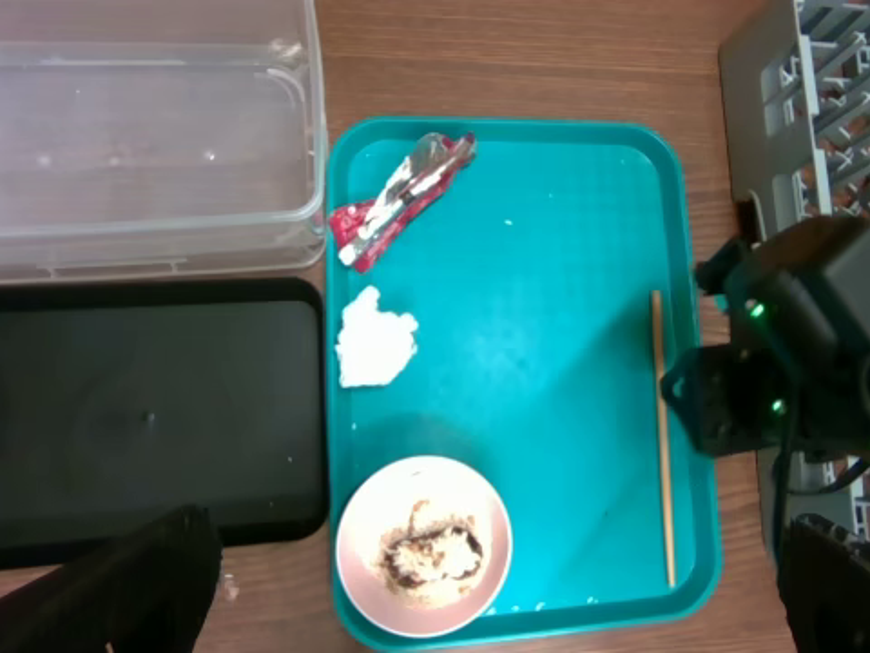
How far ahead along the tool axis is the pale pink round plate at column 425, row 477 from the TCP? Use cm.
26.9 cm.
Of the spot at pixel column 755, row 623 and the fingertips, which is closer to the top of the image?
The fingertips.
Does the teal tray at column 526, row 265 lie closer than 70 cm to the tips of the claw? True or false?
True.
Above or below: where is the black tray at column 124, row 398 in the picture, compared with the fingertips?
Above.
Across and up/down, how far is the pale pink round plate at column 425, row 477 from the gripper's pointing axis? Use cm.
5.6 cm left, 21.6 cm down.
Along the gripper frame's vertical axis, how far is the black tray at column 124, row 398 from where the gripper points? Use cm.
16.4 cm down.
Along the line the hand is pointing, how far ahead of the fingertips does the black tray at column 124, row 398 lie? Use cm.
29.3 cm.
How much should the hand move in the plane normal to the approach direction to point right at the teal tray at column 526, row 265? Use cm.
2.0 cm right, 9.9 cm down.
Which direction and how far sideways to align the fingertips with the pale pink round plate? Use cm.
5.6 cm left.
